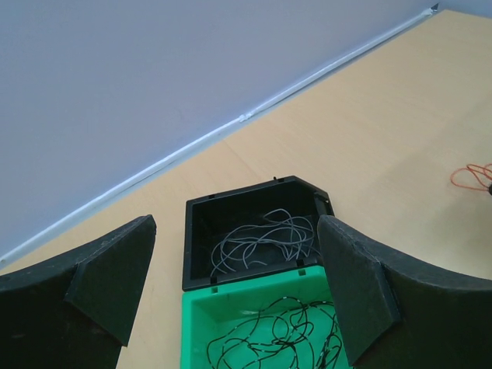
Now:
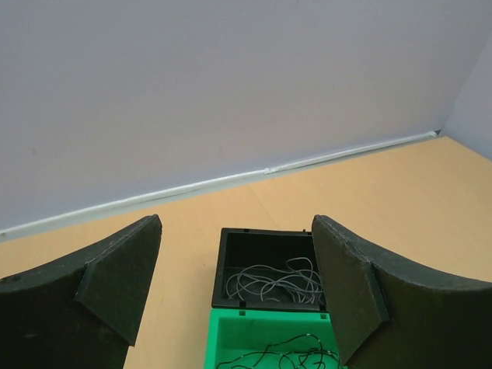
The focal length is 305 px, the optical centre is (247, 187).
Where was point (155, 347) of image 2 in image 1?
[153, 336]
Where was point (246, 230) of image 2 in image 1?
[211, 196]
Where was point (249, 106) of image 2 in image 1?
[191, 55]
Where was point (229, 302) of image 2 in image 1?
[201, 281]
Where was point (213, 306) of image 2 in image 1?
[184, 290]
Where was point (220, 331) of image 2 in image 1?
[199, 312]
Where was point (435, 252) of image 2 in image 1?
[442, 157]
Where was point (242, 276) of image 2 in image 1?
[226, 243]
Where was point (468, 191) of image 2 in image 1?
[478, 70]
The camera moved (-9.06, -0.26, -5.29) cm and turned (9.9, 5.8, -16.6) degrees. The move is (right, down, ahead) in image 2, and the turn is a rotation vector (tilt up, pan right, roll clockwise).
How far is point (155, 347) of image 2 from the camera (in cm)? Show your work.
In image 1: (153, 336)
Lens distortion: small
Corrected for the turn = (153, 336) rotated by (-9.9, -5.8, 16.6) degrees = (53, 372)
Shift in x = 53 - 155 = -102 px
Pixels from centre = 53 - 247 = -194 px
Depth = (focal length × move right - pixels from centre × move ahead) / shift = (305 × (-9.06) - (-194) × (-5.29)) / (-102) = (-2763.3 - 1026.26) / (-102) = -3789.56 / (-102) = 37.2 cm
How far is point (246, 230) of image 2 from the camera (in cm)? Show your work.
In image 1: (211, 196)
Lens distortion: small
Corrected for the turn = (211, 196) rotated by (-9.9, -5.8, 16.6) degrees = (170, 234)
Shift in x = 170 - 246 = -76 px
Pixels from centre = 170 - 247 = -77 px
Depth = (focal length × move right - pixels from centre × move ahead) / shift = (305 × (-9.06) - (-77) × (-5.29)) / (-76) = (-2763.3 - 407.33) / (-76) = -3170.63 / (-76) = 41.7 cm
